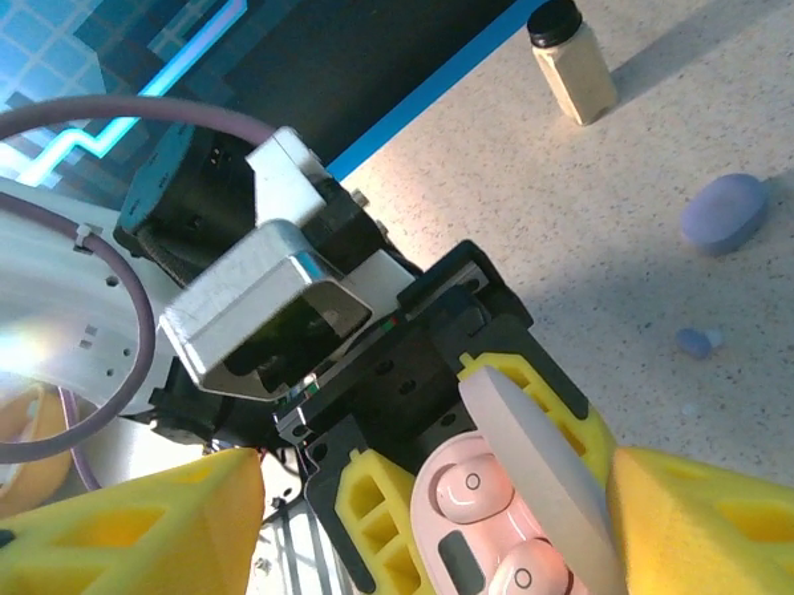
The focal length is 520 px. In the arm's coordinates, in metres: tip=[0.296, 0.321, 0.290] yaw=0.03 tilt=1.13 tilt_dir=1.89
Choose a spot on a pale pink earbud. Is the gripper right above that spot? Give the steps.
Pale pink earbud: at (476, 489)
Where the gripper would land: (535, 515)
Gap right in the image ≈ -0.013 m
Gap up in the image ≈ 0.006 m
Image right, in the arm's axes = (cos(yaw), sin(yaw)) = (cos(0.03), sin(0.03)) = (1.000, 0.030)
Image up, in the arm's axes = (-sin(yaw), cos(yaw)) = (-0.030, 1.000)
Move = gap right × image right + gap up × image up = -0.013 × (1.000, 0.030) + 0.006 × (-0.030, 1.000) = (-0.013, 0.006) m
New position = tip + move = (0.296, 0.321) + (-0.013, 0.006) = (0.283, 0.327) m
Distance to move = √((-0.013)² + 0.006²) = 0.014 m
Lined up (within 0.02 m)? 0.014 < 0.02, so yes
